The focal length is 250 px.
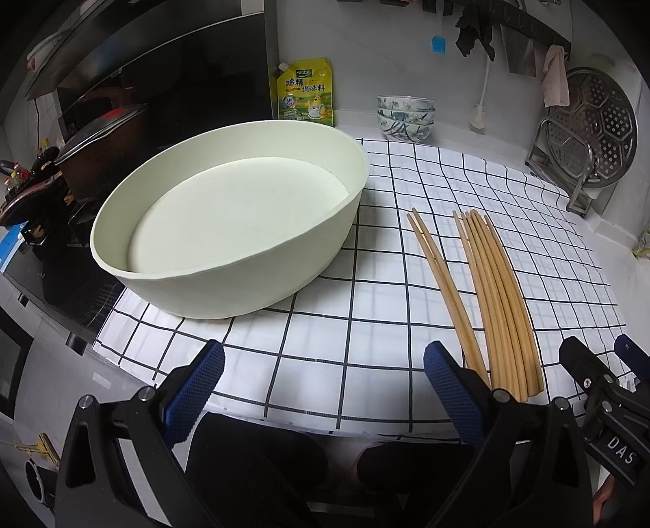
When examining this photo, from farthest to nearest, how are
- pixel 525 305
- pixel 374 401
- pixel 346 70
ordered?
pixel 346 70 → pixel 525 305 → pixel 374 401

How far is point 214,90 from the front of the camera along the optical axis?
40.5 centimetres

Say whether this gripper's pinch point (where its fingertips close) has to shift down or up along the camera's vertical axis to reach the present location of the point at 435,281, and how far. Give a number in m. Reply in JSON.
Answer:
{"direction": "up", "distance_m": 0.026}

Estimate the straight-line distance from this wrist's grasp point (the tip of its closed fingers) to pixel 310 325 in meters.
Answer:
0.060

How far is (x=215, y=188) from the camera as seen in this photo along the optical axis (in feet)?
0.943

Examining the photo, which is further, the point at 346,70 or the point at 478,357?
the point at 346,70

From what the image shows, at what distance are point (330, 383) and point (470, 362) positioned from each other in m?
0.112

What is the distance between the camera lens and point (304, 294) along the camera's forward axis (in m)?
0.209

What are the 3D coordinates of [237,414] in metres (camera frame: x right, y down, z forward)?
(-0.059, 0.096, 0.141)

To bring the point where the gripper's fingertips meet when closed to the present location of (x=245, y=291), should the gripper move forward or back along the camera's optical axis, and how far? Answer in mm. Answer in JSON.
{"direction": "forward", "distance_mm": 22}

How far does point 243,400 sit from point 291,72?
60.8 cm

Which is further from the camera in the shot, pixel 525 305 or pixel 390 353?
pixel 525 305

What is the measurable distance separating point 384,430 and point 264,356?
0.099 metres

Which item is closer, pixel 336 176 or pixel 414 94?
pixel 336 176

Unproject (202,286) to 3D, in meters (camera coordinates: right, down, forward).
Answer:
(-0.072, 0.008, 0.133)

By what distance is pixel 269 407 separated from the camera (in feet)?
0.473

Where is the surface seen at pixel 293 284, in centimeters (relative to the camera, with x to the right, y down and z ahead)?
(-2.2, 0.8, 17.9)

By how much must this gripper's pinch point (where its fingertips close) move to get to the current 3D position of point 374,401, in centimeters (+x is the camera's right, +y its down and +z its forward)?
(3.4, 5.1, 1.7)

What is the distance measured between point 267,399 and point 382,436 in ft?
0.259

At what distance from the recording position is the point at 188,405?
7.0cm

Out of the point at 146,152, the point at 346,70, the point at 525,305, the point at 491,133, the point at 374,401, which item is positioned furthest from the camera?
the point at 491,133

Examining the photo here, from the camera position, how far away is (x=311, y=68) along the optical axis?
42.1 cm

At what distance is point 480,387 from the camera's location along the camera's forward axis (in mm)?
69

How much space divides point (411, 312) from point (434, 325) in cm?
2.2

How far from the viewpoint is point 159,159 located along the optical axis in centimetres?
26.2

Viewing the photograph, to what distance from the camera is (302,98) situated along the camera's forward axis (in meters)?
0.463

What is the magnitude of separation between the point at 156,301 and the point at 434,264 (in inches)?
9.58
